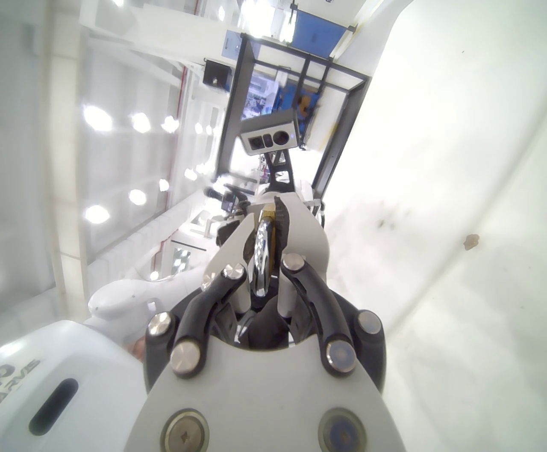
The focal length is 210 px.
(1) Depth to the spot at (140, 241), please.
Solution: Around 4.63 m.
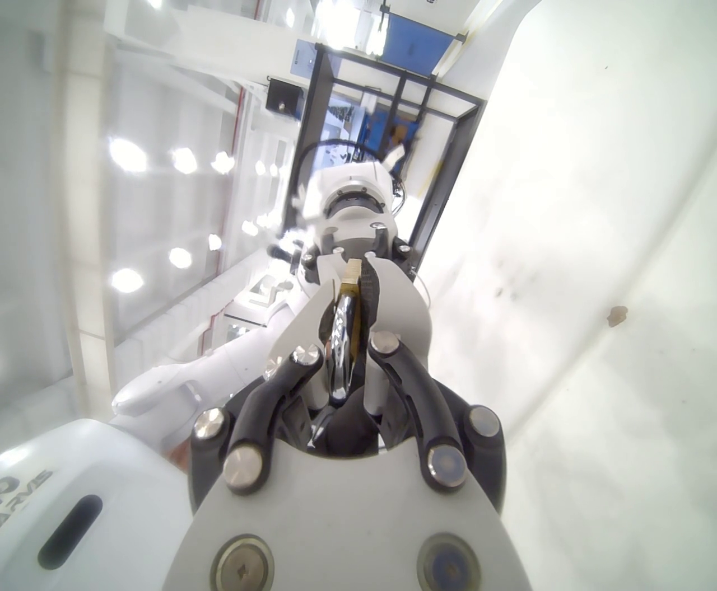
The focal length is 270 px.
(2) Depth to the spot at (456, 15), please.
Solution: Around 2.77 m.
